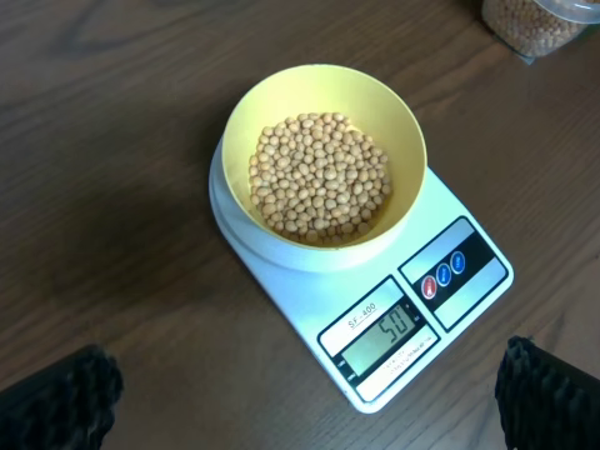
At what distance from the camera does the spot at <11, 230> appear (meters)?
0.292 meters

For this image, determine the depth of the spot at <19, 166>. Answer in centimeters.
30.8 centimeters

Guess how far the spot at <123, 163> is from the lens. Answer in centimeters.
31.5 centimeters

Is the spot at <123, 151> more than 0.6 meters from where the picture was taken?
no

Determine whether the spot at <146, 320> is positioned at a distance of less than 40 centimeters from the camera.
yes

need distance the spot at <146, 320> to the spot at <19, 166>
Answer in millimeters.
156 millimeters

